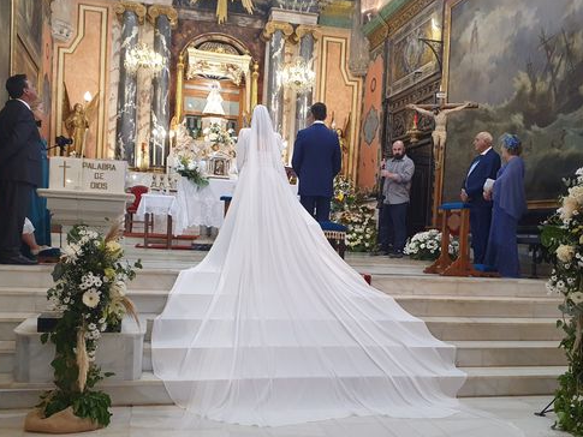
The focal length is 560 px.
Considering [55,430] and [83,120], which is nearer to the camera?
[55,430]

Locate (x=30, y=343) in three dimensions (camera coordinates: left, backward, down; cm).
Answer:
(170, -366, 82)

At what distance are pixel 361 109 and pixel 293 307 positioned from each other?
34.4ft

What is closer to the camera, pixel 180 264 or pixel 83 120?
pixel 180 264

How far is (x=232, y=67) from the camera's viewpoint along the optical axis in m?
13.6

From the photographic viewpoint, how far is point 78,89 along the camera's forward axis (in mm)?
12529

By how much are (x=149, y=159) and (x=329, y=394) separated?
9709 mm

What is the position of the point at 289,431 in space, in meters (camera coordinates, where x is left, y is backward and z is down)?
(0.01, -3.40, 1.31)

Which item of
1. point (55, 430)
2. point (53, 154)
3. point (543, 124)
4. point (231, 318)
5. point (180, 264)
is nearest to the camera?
point (55, 430)

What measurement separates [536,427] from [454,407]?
1.78 feet

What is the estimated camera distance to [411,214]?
1103 cm

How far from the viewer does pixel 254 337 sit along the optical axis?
3942 mm

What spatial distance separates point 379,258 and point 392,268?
1558mm

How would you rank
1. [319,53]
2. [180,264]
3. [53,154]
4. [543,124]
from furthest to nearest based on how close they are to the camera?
[319,53], [53,154], [543,124], [180,264]

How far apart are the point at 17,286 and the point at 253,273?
216cm

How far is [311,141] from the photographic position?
693 centimetres

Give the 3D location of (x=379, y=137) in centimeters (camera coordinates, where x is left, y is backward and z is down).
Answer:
(-199, -1285, -183)

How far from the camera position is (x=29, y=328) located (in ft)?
12.3

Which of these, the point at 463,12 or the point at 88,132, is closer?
the point at 463,12

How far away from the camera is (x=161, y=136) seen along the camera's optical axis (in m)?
12.7

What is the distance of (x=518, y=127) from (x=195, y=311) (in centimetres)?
564

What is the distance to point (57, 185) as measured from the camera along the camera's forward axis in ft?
14.5

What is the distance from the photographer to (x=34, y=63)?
32.9ft
